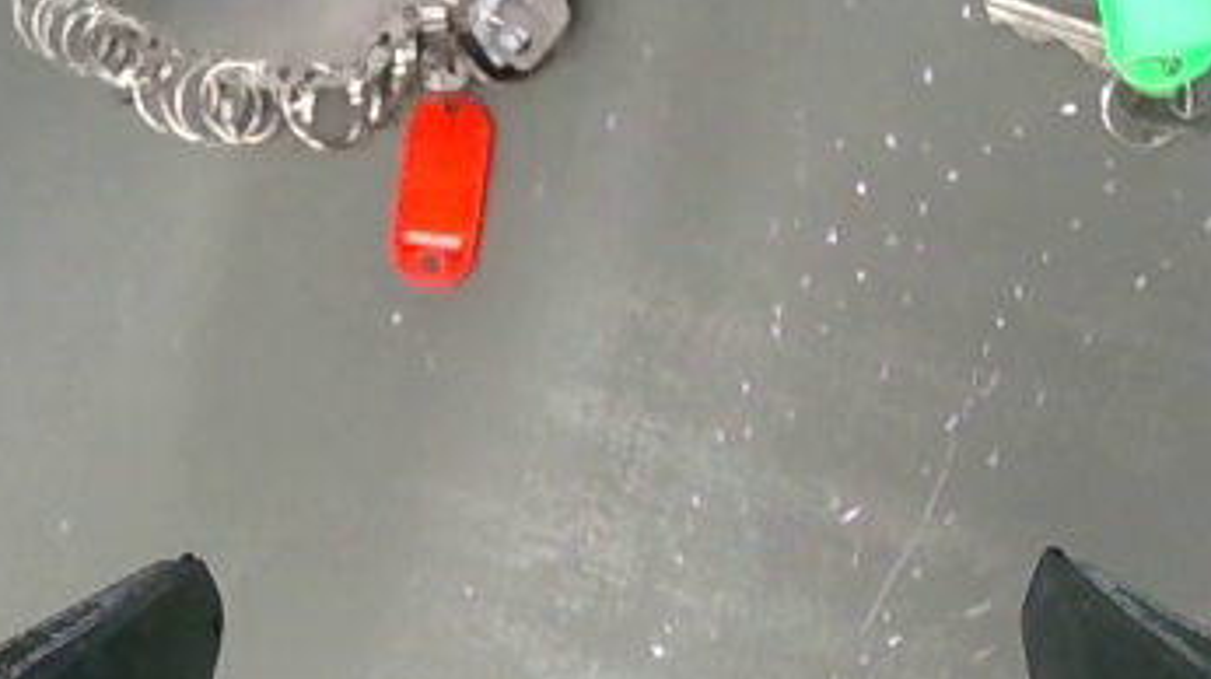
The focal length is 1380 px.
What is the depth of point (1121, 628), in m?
0.123
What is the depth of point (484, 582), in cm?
34.2
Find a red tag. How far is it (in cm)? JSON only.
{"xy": [442, 190], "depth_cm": 34.6}
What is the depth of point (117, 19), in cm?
41.3
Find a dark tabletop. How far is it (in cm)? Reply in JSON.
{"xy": [761, 526], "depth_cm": 30.6}
